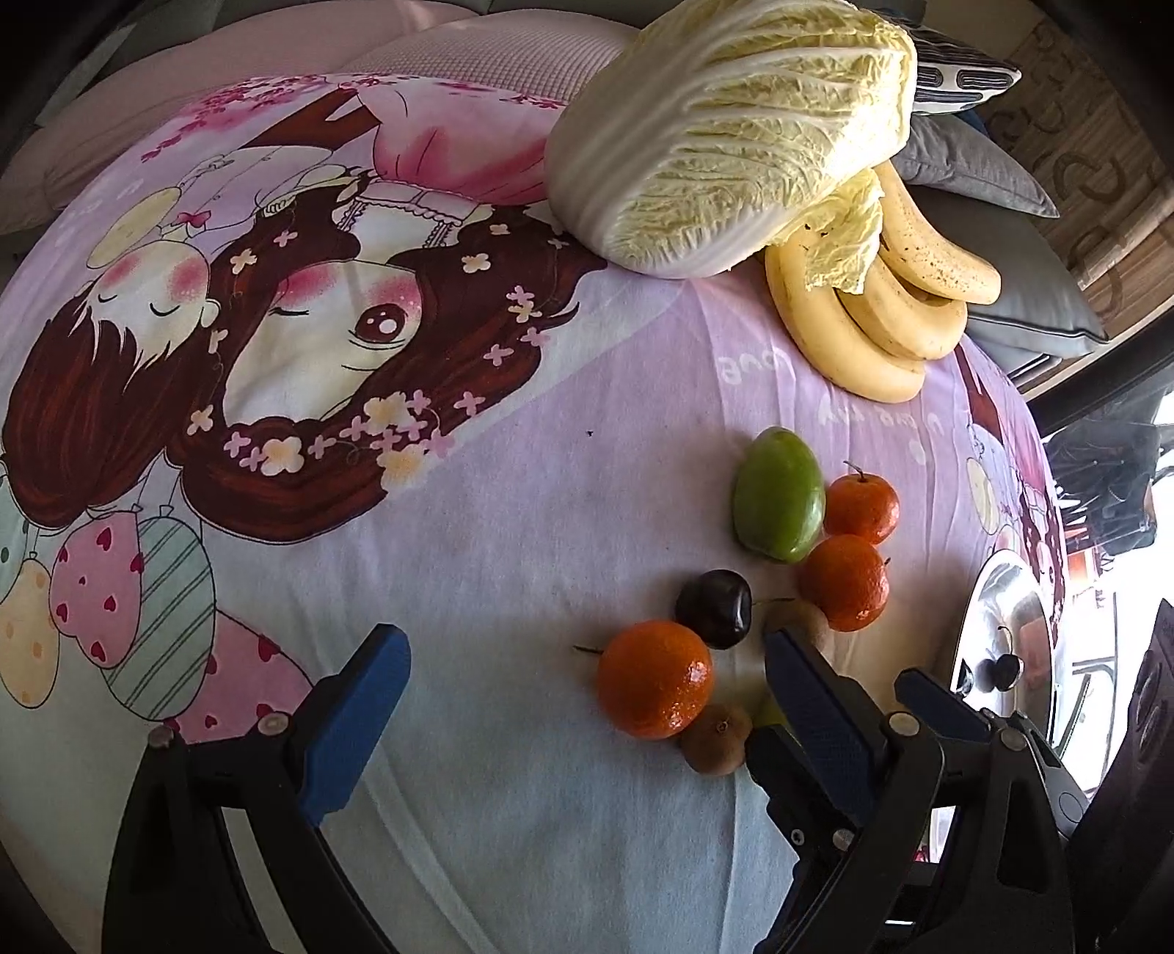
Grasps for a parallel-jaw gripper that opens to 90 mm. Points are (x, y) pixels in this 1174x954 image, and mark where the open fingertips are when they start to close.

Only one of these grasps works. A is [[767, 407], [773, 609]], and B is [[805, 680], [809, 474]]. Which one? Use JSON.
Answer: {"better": "A", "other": "slips"}

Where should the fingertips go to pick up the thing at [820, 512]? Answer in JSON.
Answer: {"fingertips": [[761, 586], [770, 423]]}

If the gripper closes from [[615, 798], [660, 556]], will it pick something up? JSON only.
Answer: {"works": true}

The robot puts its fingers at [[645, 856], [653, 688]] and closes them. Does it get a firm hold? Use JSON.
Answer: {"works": false, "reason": "finger_hits_object"}

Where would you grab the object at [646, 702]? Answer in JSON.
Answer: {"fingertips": [[627, 764], [659, 592]]}

